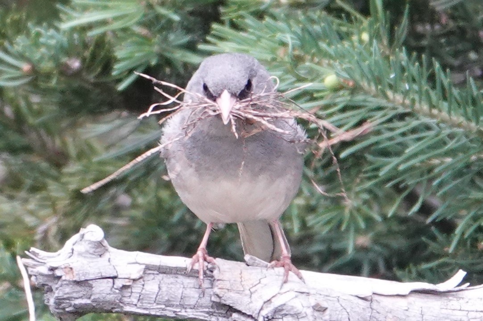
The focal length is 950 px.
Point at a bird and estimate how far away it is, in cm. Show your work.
Position in the image: (236, 161)
Endpoints: (214, 54), (284, 282)
Size in pixels = sqrt((284 - 214)**2 + (282 - 54)**2) = 239 px
True size ~ 11.3 cm
Distance from the camera = focal length * true size / size in pixels = 950 * 11.3 / 239 = 44.9 cm
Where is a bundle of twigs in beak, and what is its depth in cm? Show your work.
Position in the image: (240, 111)
Endpoints: (80, 191), (368, 123)
Size in pixels = sqrt((368 - 80)**2 + (191 - 123)**2) = 296 px
True size ~ 12.9 cm
Distance from the camera = focal length * true size / size in pixels = 950 * 12.9 / 296 = 41.4 cm
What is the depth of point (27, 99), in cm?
50.1
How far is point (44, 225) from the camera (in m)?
0.478
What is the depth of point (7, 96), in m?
0.503
